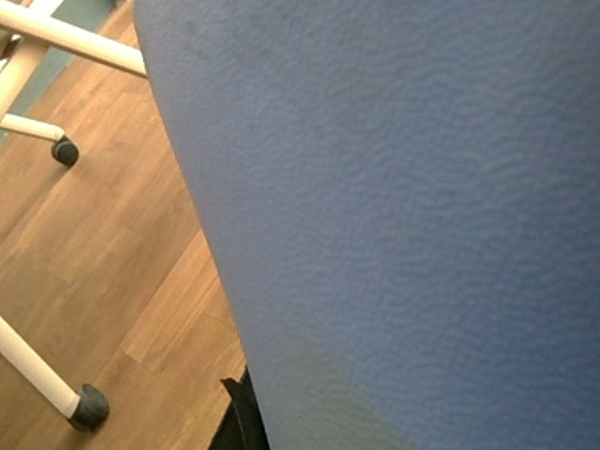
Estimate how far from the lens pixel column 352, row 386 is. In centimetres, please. Around 7 cm.
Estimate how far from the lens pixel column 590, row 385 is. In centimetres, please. Around 7 cm.
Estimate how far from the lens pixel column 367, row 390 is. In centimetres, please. Around 7 cm.
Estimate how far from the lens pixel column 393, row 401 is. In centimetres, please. Around 7 cm.
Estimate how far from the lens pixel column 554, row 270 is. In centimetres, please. Around 7 cm.
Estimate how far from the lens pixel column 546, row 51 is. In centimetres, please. Around 7 cm.
